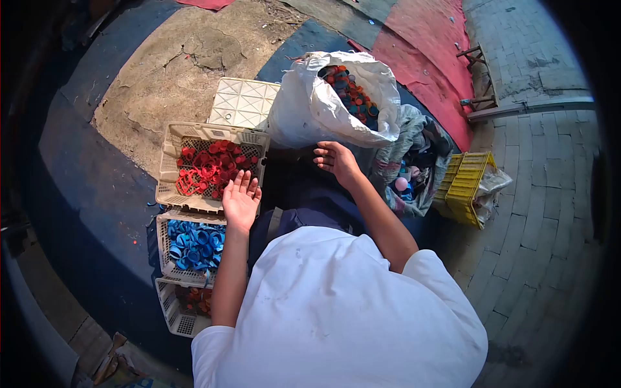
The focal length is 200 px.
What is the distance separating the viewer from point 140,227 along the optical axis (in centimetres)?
118.4

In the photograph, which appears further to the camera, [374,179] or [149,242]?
[149,242]

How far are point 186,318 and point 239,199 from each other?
91.7 cm

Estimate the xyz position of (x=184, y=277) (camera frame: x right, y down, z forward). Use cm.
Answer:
(-55.0, 38.0, 73.3)

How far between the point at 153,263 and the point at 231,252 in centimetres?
146.6

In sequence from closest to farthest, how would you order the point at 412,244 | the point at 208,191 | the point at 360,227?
the point at 412,244, the point at 360,227, the point at 208,191

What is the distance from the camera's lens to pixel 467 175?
4.187 ft

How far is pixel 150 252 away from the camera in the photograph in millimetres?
1236

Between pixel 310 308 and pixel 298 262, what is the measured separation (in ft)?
0.311

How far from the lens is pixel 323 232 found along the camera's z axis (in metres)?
0.378

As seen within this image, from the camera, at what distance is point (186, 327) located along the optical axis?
76.2 centimetres

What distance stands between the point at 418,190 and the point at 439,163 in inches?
7.64

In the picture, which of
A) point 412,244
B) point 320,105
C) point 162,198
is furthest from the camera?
point 162,198

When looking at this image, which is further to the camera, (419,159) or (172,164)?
(419,159)

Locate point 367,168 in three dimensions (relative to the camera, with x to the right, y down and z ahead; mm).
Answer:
(273, -115, 826)

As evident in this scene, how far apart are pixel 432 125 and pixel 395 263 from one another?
747 millimetres

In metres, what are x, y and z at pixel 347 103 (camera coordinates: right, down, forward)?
(0.172, -0.361, 0.705)

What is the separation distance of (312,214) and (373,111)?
47.7cm

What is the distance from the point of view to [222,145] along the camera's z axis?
2.807 feet

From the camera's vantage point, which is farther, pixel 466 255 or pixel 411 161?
pixel 466 255

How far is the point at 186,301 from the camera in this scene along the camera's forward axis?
83.5 centimetres

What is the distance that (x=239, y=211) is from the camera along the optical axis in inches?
19.30

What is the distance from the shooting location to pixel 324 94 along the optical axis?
508 millimetres
